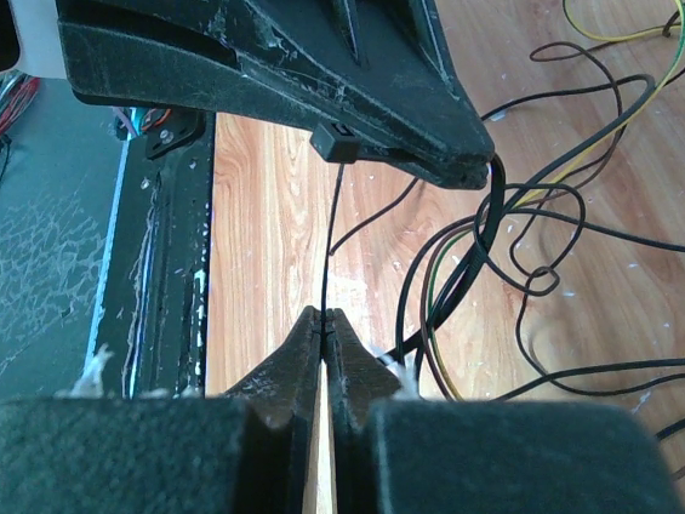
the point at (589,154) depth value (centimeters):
24.8
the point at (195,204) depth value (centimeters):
39.9
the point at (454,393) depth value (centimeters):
23.2
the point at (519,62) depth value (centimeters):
29.4
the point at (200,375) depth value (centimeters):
32.0
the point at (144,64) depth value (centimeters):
12.9
